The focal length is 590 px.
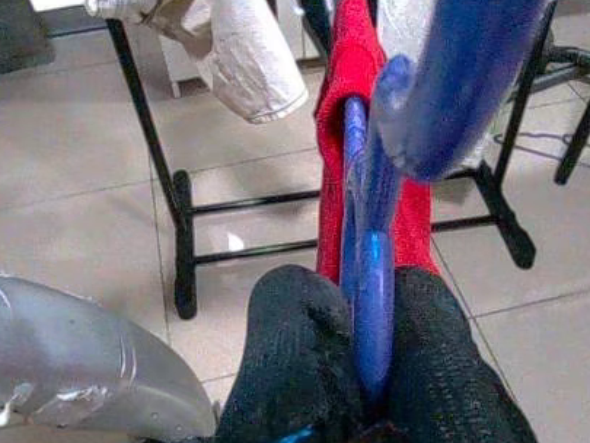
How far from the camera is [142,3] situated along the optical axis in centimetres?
76.7

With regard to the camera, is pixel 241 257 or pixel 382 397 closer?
pixel 382 397

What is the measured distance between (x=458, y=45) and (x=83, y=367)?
0.418 metres

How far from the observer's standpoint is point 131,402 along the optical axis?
0.476 m

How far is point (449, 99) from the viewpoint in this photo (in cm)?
6.3

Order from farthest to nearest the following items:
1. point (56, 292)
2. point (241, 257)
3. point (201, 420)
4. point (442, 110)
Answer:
point (241, 257) → point (201, 420) → point (56, 292) → point (442, 110)

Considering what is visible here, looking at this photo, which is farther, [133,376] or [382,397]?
[133,376]

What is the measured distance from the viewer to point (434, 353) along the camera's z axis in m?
0.068

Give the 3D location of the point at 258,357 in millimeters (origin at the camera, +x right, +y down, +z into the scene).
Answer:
(-4, 16, 69)

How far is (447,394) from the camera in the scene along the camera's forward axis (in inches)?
2.46

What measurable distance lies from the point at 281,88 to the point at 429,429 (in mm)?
764

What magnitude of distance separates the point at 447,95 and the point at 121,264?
1188 millimetres

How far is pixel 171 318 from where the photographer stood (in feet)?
3.565

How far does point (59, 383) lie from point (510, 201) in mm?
1031

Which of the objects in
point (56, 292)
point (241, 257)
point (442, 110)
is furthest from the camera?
point (241, 257)

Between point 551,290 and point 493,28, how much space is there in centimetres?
110.6

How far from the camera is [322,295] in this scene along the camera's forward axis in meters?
0.079

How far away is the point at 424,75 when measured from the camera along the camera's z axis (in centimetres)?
6.4

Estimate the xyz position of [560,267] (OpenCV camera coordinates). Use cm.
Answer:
(50.4, 8.8, 109.4)

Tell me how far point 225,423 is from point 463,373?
0.027 metres

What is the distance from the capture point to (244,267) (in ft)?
3.774

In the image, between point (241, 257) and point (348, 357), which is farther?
point (241, 257)

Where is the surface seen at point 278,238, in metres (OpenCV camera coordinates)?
(-0.032, 0.036, 1.199)
